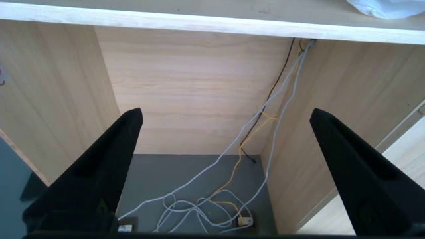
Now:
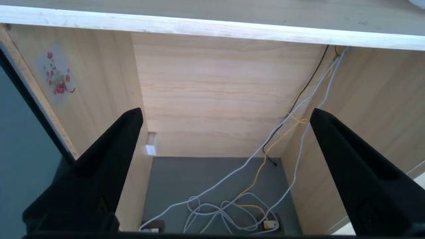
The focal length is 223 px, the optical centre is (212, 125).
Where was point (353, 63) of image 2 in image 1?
[316, 58]
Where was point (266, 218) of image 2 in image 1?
[240, 215]
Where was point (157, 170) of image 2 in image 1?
[135, 167]
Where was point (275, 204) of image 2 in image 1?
[250, 200]
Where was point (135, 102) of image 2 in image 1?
[104, 99]
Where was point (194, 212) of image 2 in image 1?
[168, 209]
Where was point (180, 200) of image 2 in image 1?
[156, 196]
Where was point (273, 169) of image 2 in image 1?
[252, 166]
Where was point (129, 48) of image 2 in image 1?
[92, 43]
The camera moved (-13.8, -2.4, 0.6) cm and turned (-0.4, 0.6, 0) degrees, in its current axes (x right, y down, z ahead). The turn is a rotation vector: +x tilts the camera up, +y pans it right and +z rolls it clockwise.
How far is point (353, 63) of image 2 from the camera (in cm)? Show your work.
Match in image 1: (316, 58)
Lens distortion: small
Without the rotation = (316, 58) rotated by (0.4, -0.6, 0) degrees = (313, 57)
Disparity in x = 313 - 353 = -40 px
Pixels from centre = 313 - 212 = 101 px
Depth = (focal length * move right - pixels from centre * move ahead) / disparity = (223 * (-13.8) - 101 * 0.6) / (-40) = (-3077.4 - 60.6) / (-40) = -3138 / (-40) = 78.5 cm
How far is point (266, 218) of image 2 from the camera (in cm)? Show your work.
Match in image 1: (240, 215)
Lens distortion: small
Without the rotation = (240, 215) rotated by (0.4, -0.6, 0) degrees = (238, 213)
Disparity in x = 238 - 266 = -28 px
Pixels from centre = 238 - 212 = 26 px
Depth = (focal length * move right - pixels from centre * move ahead) / disparity = (223 * (-13.8) - 26 * 0.6) / (-28) = (-3077.4 - 15.6) / (-28) = -3093 / (-28) = 110.5 cm
